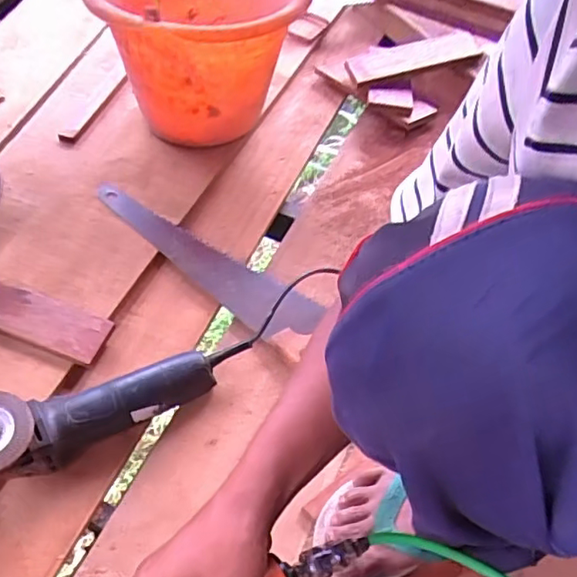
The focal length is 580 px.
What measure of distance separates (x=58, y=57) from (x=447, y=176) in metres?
0.856

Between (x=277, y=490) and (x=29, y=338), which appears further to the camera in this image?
(x=29, y=338)

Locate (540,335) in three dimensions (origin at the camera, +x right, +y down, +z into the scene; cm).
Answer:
(7.7, 1.7, 19.6)

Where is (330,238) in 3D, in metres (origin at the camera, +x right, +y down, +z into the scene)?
(0.051, -0.061, 0.824)

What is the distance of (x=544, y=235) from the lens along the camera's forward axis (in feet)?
0.695

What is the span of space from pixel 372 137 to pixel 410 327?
0.732 metres

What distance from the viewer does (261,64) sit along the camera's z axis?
2.641 ft

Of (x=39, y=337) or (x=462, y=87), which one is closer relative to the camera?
(x=39, y=337)

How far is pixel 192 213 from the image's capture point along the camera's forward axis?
0.816 meters

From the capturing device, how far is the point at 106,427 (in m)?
0.578

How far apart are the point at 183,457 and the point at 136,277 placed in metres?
0.254

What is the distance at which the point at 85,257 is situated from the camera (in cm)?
74.9

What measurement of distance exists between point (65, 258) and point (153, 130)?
22.8 centimetres

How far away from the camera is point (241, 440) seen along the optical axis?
0.631 metres

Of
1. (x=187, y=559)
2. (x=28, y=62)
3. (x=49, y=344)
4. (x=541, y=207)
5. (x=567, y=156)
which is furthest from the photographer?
(x=28, y=62)

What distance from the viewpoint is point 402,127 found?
922 mm

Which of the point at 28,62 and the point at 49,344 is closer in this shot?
the point at 49,344

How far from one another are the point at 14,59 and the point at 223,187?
394 millimetres

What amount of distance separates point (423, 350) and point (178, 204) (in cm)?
64.9

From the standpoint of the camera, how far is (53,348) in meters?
0.650

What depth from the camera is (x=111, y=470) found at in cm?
59.1

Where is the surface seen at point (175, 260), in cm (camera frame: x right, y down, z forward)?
(-15.0, -3.4, 75.8)

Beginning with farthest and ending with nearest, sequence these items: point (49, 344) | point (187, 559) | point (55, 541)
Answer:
point (49, 344) → point (55, 541) → point (187, 559)
